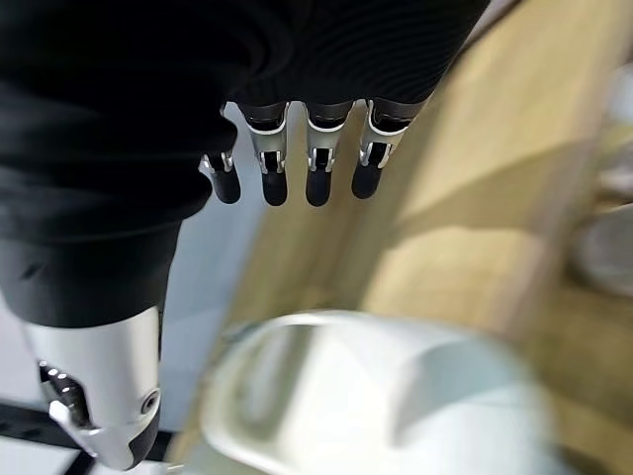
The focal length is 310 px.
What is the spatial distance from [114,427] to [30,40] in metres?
0.083

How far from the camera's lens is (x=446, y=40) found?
0.065m

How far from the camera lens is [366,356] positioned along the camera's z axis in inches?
5.75

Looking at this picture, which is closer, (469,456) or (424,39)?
(424,39)

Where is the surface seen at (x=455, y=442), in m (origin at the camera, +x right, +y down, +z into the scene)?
(0.056, 0.069, 0.114)

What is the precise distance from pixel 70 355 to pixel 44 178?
1.51 inches

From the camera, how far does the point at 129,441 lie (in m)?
0.083

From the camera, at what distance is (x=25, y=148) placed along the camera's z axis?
4.7cm

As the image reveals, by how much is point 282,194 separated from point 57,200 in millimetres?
140

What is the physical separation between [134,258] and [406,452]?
0.391 ft

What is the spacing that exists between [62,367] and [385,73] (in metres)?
0.097

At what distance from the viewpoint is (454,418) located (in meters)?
0.119

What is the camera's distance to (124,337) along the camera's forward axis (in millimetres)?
69

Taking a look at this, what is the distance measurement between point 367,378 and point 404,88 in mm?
117

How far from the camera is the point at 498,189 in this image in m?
0.203

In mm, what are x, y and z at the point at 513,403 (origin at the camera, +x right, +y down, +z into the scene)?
(81, 57, 119)

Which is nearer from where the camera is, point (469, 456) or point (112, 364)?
point (112, 364)

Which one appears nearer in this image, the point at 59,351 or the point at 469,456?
the point at 59,351

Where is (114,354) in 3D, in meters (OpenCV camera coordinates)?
(-0.042, 0.023, 0.069)

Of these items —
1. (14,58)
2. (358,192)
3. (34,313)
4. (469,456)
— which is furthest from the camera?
(358,192)

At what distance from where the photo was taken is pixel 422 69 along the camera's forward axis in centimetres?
7.2

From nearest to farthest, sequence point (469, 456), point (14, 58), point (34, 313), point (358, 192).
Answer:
point (14, 58), point (34, 313), point (469, 456), point (358, 192)

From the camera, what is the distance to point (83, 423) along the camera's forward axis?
7.6 cm
